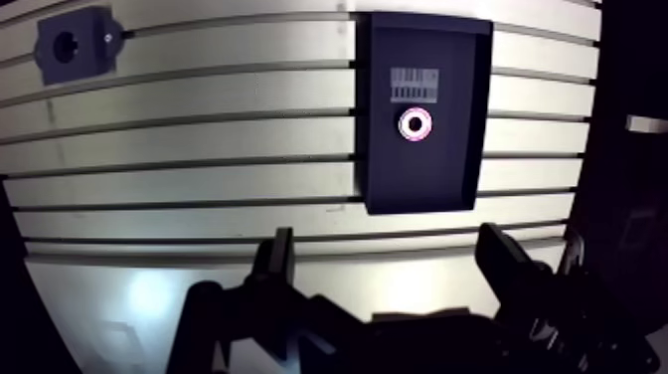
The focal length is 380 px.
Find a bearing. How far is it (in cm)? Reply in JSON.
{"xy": [417, 124], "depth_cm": 38.7}
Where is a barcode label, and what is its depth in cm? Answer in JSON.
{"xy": [415, 83], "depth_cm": 37.1}
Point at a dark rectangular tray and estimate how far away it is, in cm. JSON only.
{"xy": [383, 179], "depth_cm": 41.4}
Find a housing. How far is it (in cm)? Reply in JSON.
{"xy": [74, 45], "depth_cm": 33.2}
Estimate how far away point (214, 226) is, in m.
0.44
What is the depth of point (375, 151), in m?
0.40
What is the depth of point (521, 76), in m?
0.38
